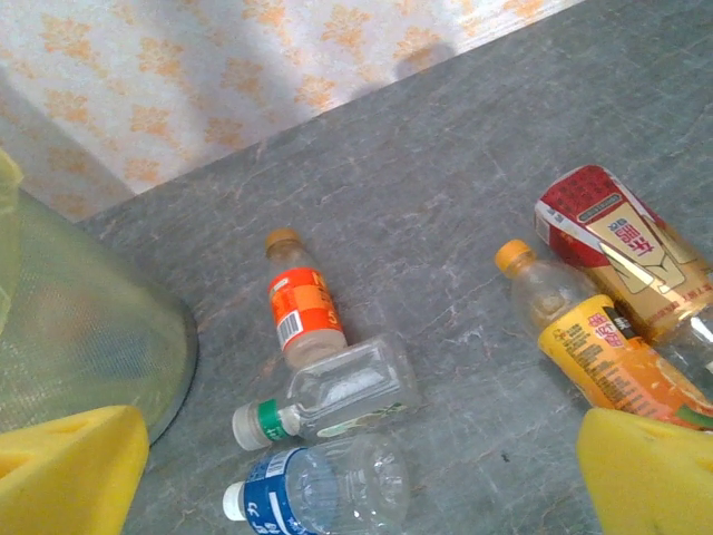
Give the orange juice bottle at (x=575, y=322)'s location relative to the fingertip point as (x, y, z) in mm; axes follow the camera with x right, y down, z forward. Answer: (150, 6, 209)
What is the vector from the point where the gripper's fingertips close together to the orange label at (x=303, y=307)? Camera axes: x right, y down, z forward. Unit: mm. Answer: (-52, 4, 300)
